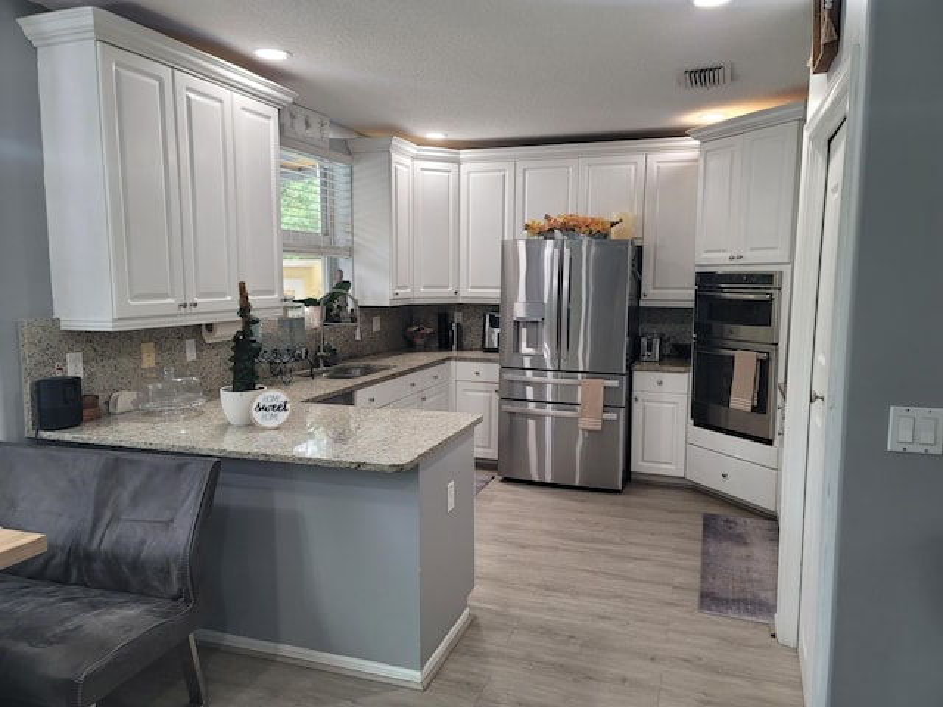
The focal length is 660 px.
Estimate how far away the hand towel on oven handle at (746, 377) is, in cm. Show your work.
Endpoints: (747, 350), (742, 411)
Real span ~ 37.5 cm
Apparent span = sqrt((747 - 742)**2 + (411 - 350)**2) = 61 px
Depth = focal length * real span / apparent span = 660 * 37.5 / 61 = 405.7 cm
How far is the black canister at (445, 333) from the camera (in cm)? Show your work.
Endpoints: (445, 311), (445, 350)
Real span ~ 33.8 cm
Apparent span = 350 - 311 = 39 px
Depth = focal length * real span / apparent span = 660 * 33.8 / 39 = 572.0 cm
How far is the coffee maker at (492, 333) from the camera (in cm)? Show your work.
Endpoints: (492, 311), (490, 352)
Real span ~ 34.0 cm
Apparent span = sqrt((492 - 490)**2 + (352 - 311)**2) = 41 px
Depth = focal length * real span / apparent span = 660 * 34.0 / 41 = 547.3 cm
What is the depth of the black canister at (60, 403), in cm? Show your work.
Endpoints: (57, 375), (57, 430)
Real span ~ 21.6 cm
Apparent span = 430 - 375 = 55 px
Depth = focal length * real span / apparent span = 660 * 21.6 / 55 = 259.2 cm
